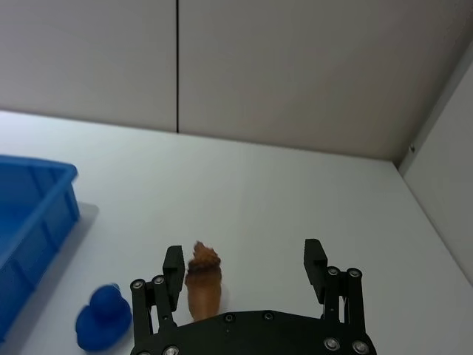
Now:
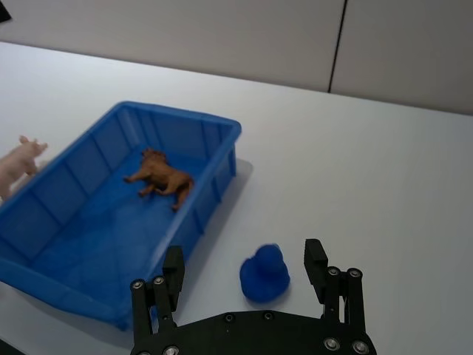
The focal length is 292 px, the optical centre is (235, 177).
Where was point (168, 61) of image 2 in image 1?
out of view
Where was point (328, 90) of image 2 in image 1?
[176, 130]
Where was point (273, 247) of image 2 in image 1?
[111, 287]
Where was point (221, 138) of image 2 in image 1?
[55, 182]
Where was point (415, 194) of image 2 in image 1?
[249, 216]
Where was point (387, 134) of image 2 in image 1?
[226, 167]
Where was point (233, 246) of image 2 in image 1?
[72, 297]
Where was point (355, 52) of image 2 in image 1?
[193, 97]
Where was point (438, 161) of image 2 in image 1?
[266, 186]
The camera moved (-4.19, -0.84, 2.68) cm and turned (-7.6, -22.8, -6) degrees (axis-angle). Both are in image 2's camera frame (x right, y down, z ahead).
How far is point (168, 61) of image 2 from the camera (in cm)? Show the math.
Same point in image 1: out of view, so can't triangulate
Depth by eye ≈ 60.9 cm
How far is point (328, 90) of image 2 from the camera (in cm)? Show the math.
Same point in image 1: (176, 130)
Lens distortion: small
Corrected for the turn = (176, 130) rotated by (7.6, 22.8, 6) degrees = (301, 89)
Shift in x = 301 − 328 = -27 px
Pixels from centre = 301 − 235 = 66 px
Depth = (focal length × move right − pixels from centre × move ahead) ÷ shift = (292 × (-4.19) − 66 × 2.68) ÷ (-27) = (-1223.48 − 176.88) ÷ (-27) = -1400.36 ÷ (-27) = 51.9 cm
